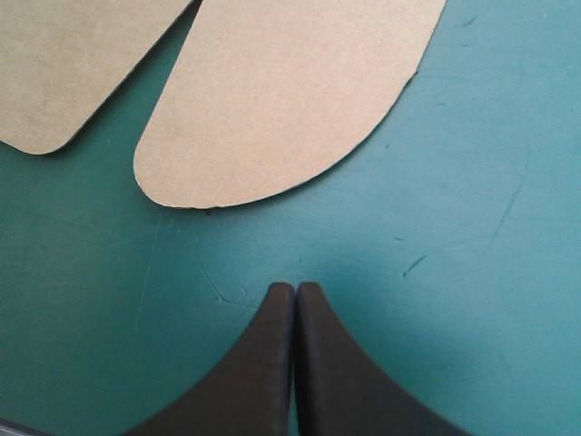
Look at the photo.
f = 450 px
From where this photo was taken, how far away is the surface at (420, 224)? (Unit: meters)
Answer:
0.174 m
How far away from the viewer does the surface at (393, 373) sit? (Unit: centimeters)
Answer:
16.8 cm
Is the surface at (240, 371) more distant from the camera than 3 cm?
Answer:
Yes
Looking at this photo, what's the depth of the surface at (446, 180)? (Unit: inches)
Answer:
6.9 in
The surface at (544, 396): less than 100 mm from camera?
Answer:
No
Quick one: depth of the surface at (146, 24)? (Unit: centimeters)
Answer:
19.8 cm
